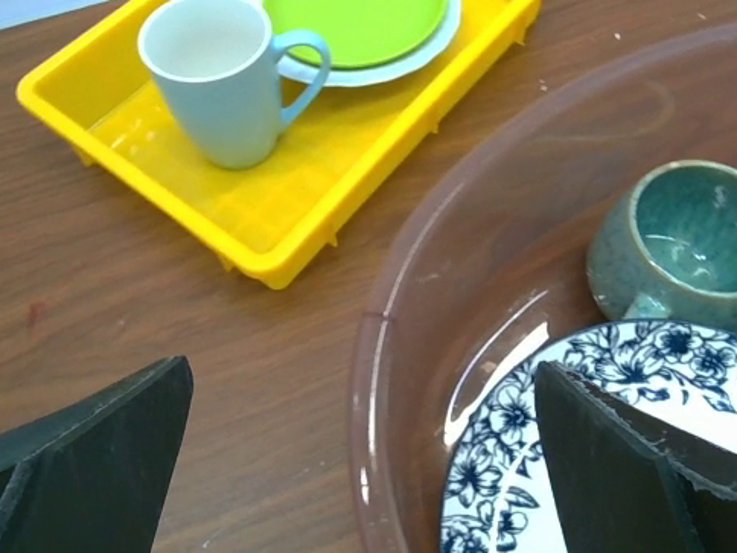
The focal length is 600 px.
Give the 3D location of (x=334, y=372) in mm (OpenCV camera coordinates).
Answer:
(-22, 62, 385)

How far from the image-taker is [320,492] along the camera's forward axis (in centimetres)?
35.2

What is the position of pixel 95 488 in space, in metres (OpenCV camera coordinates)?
(-0.046, 0.036, 0.102)

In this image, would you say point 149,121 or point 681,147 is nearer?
point 681,147

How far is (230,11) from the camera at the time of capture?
0.395 m

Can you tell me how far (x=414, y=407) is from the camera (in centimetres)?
31.9

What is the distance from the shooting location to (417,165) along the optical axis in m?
0.456

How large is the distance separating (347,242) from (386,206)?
0.041 meters

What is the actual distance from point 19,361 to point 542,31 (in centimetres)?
48.7

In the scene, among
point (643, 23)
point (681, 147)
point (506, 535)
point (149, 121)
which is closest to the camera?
point (506, 535)

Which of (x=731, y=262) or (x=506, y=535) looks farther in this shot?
(x=731, y=262)

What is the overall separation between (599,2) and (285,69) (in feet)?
0.990

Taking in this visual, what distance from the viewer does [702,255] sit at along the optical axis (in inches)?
15.50

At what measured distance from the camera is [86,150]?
0.396m

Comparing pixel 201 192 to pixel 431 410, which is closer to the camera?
pixel 431 410

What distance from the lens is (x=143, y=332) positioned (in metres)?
0.401

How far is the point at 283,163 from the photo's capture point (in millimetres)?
456

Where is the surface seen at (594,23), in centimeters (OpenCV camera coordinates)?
(20.3, -22.7, 52.0)

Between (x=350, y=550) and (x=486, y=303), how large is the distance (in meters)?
0.170

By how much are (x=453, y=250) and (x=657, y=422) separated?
0.191m

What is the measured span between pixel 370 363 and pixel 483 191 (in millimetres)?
104

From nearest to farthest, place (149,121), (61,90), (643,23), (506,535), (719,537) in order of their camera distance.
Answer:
(719,537)
(506,535)
(61,90)
(149,121)
(643,23)

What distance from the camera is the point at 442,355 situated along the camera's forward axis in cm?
37.3
